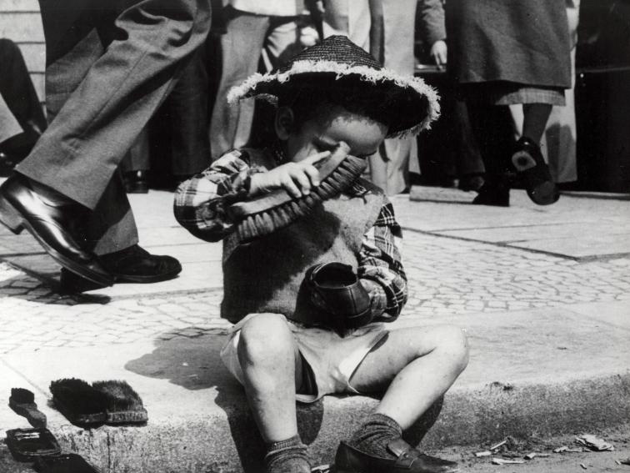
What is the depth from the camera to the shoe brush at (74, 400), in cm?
261.9
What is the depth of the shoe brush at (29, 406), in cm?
260.2
